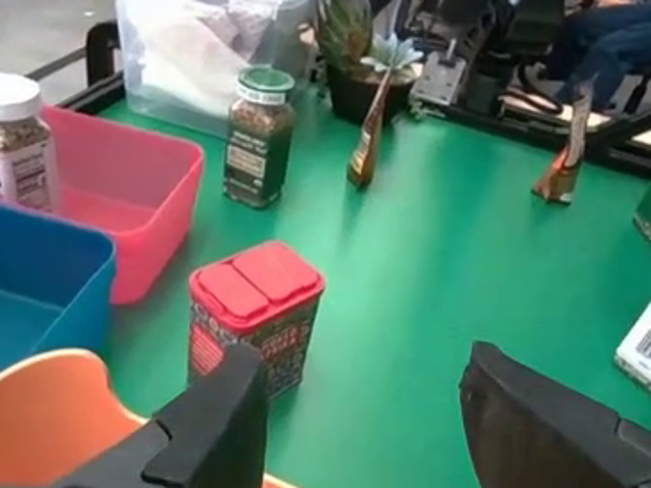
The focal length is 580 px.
- Trimming the image upward from its lower edge, which of the red lid or the dark green jar is the last to be trimmed off?
= the dark green jar
- Would the dark green jar have a bigger row number than the red lid in an image array where row 0 is the top?
= no
- Sideways bump of the dark green jar with the gripper: trailing edge is left or right, camera view?
= right
- In a depth map coloured red for near and blue for far, would the dark green jar be bluer than the red lid?
= yes
- Is the pixel column number of the magenta tray at <106, 188> higher than that of the image's centre column?
= no
